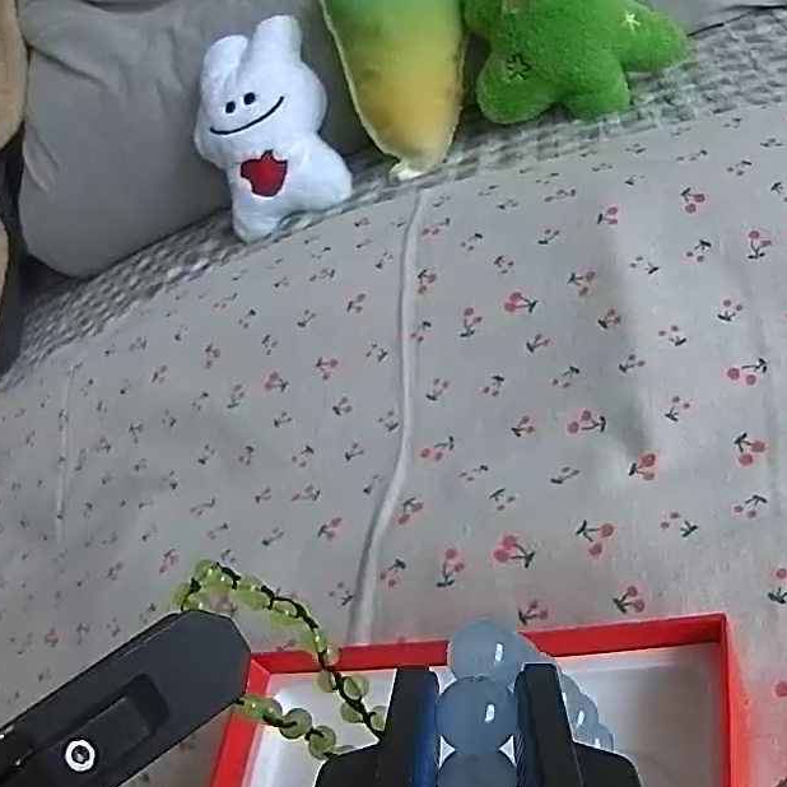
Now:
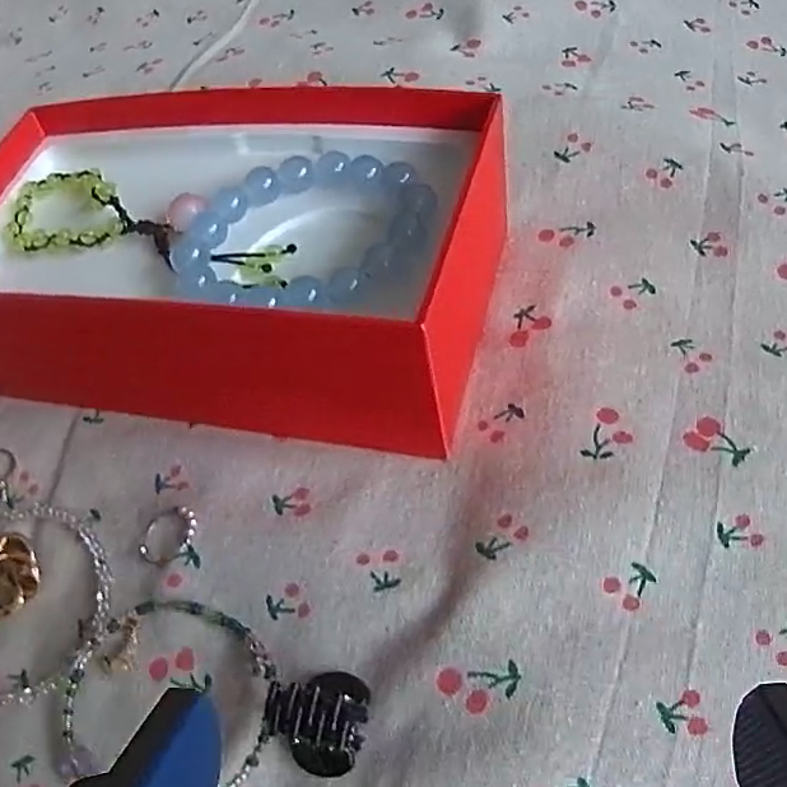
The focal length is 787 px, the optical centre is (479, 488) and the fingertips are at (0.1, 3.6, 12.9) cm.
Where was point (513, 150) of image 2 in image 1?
[730, 602]
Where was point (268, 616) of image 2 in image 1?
out of view
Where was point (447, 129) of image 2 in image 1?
[686, 645]
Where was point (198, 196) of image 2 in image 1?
[455, 739]
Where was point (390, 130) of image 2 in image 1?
[629, 653]
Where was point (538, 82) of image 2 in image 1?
[727, 501]
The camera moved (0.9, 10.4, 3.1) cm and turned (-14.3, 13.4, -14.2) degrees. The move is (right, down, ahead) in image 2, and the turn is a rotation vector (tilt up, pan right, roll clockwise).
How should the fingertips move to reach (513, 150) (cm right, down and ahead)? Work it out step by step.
Match in image 1: (730, 602)
Lens distortion: too large to triangulate
Depth by eye ≈ 26.1 cm
Right of the camera ≈ 1.2 cm
Down from the camera ≈ -12.0 cm
From the fingertips = (right, down, depth) - fingertips = (1.2, -12.0, 26.1) - (0.1, 3.6, 12.9) = (1.1, -15.6, 13.2) cm
Between the fingers? no
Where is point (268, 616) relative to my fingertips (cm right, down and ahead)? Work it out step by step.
Match in image 1: out of view, so can't triangulate
Depth by eye ≈ 19.3 cm
Right of the camera ≈ -5.4 cm
Down from the camera ≈ 3.3 cm
From the fingertips = (right, down, depth) - fingertips = (-5.4, 3.3, 19.3) - (0.1, 3.6, 12.9) = (-5.5, -0.3, 6.4) cm
Between the fingers? no
